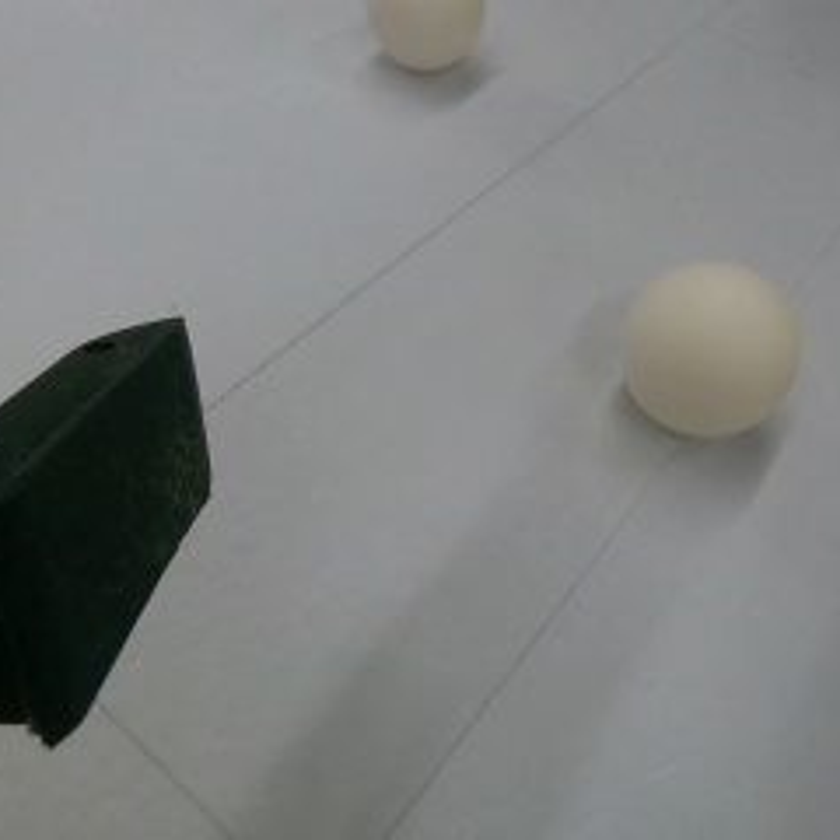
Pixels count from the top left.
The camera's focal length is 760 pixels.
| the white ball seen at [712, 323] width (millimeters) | 38 |
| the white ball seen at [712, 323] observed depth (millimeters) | 162 |
